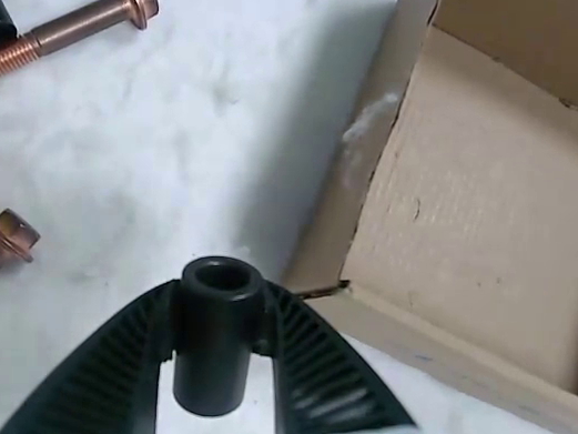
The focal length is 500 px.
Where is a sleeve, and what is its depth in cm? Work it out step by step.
Pixel: (216, 354)
Edge pixels: (213, 416), (228, 258)
Apparent size = sqrt((228 - 213)^2 + (416 - 258)^2) = 159 px
Real size ≈ 4.1 cm
Distance = focal length * real size / apparent size = 500 * 4.1 / 159 = 12.9 cm
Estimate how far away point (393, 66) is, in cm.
17.7
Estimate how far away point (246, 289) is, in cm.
11.8
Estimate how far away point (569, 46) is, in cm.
20.2
